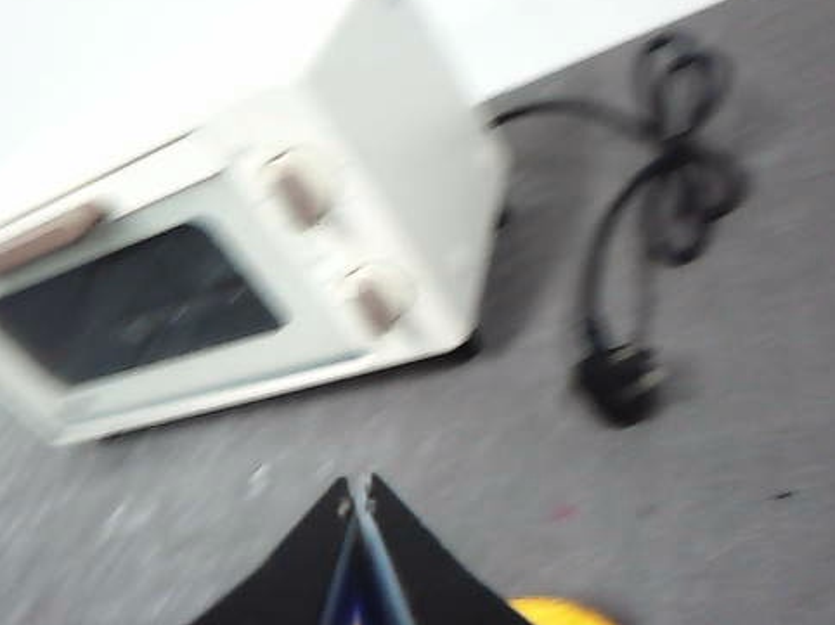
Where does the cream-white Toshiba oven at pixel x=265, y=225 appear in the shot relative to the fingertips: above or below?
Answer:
Above.
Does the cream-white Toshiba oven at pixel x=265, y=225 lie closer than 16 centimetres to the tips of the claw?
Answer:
No.
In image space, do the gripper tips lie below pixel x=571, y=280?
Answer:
Yes.
